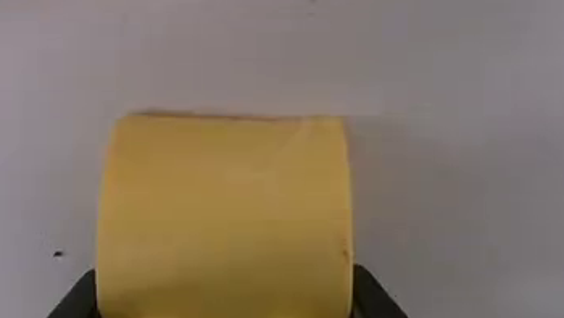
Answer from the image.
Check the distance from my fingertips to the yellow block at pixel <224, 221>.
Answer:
The yellow block at pixel <224, 221> is 0.9 in away.
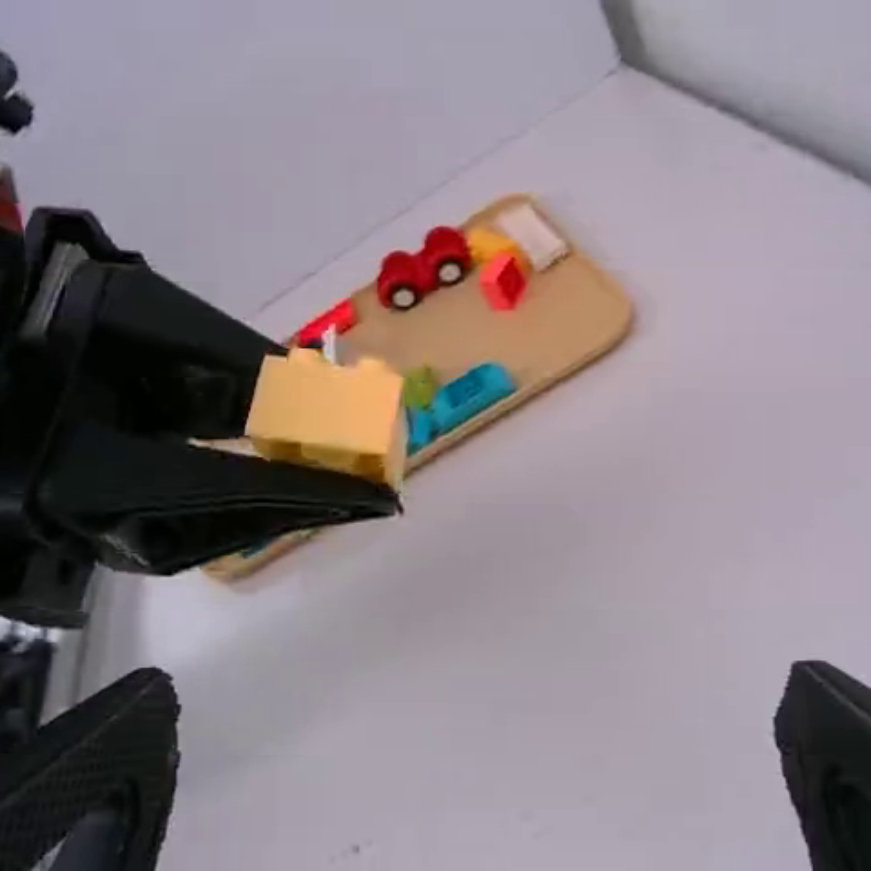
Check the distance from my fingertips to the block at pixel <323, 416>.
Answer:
The block at pixel <323, 416> is 3.7 in away.
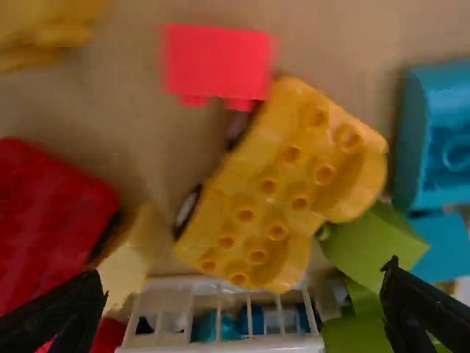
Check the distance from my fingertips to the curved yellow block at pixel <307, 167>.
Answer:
The curved yellow block at pixel <307, 167> is 1.9 in away.
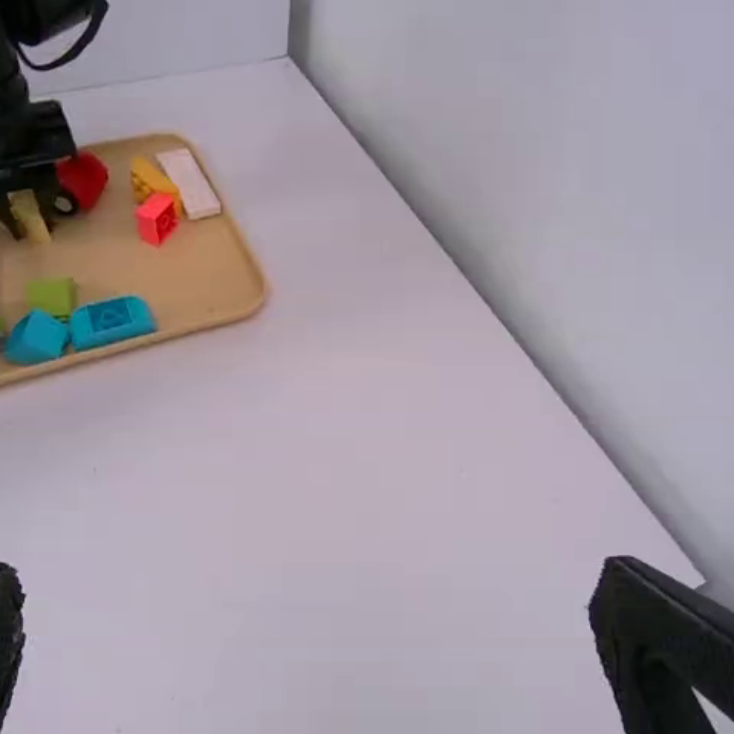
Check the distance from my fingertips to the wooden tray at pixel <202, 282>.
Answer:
The wooden tray at pixel <202, 282> is 17.6 in away.
